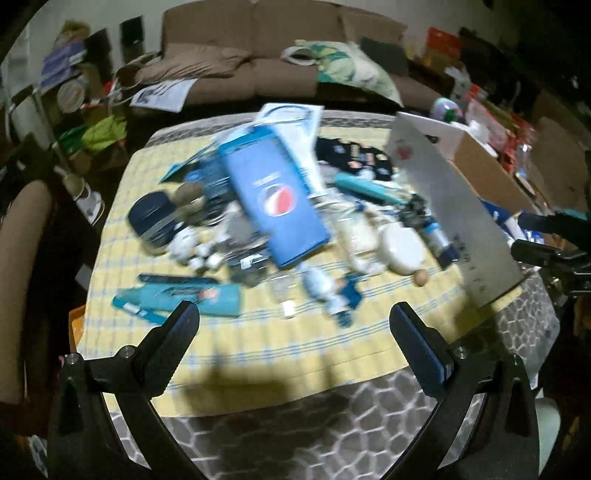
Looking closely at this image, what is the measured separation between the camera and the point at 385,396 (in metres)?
0.196

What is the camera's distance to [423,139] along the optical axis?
339 millimetres

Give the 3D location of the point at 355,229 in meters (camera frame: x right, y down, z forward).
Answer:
(0.082, -0.013, 0.297)

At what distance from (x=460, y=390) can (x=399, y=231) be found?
0.280 m

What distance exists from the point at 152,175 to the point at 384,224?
430 millimetres

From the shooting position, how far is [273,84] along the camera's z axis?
0.861m

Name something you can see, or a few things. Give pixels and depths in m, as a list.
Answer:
- tablecloth (259,347): 0.225 m

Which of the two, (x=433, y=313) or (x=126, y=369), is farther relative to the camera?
(x=433, y=313)

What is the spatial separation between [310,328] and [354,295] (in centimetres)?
6.5

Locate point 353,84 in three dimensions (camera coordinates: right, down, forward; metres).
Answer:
(0.274, -0.713, 0.856)

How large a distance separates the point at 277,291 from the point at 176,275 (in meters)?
0.132

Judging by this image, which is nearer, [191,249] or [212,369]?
[212,369]

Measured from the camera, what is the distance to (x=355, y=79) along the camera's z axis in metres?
0.837

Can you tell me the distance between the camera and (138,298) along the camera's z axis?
22.4 centimetres

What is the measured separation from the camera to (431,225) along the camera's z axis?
0.314 metres

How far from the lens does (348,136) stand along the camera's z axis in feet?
1.649

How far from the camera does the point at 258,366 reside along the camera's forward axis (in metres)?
0.213
